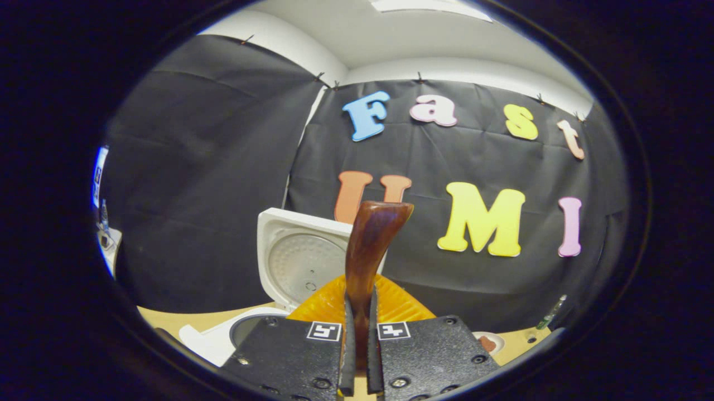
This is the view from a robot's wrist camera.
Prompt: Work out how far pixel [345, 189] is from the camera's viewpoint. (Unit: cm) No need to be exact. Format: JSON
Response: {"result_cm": 74}

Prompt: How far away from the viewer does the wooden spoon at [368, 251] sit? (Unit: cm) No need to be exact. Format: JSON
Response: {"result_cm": 10}

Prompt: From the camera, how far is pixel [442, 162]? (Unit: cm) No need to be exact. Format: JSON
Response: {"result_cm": 67}

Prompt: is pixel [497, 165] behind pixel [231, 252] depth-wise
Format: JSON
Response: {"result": false}

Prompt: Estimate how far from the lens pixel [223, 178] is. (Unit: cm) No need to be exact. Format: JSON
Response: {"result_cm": 78}

